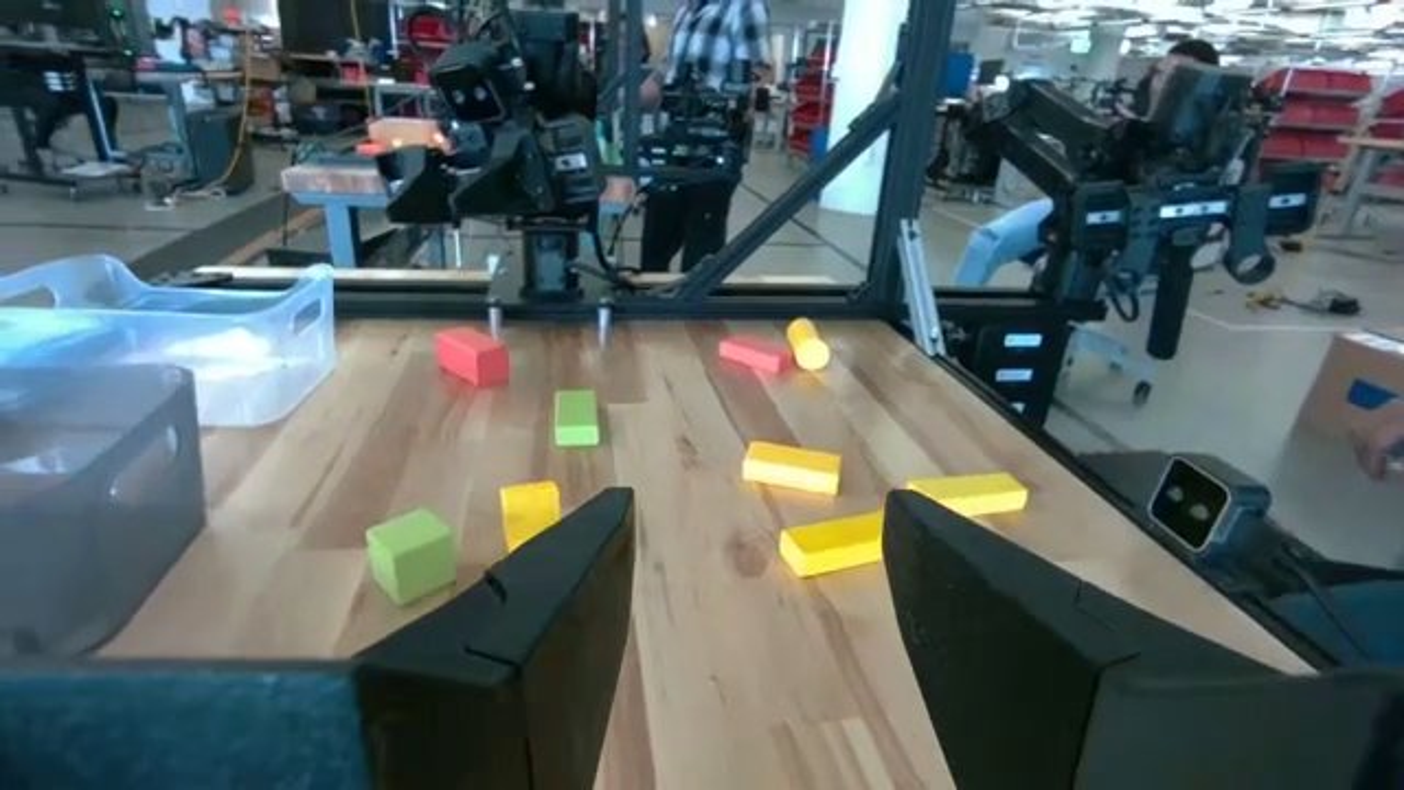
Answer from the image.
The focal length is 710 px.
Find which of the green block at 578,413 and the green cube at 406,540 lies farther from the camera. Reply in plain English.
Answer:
Measured from the camera, the farther of the green block at 578,413 and the green cube at 406,540 is the green block.
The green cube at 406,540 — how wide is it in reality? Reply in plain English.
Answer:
In reality, the green cube at 406,540 is 4.1 centimetres wide.
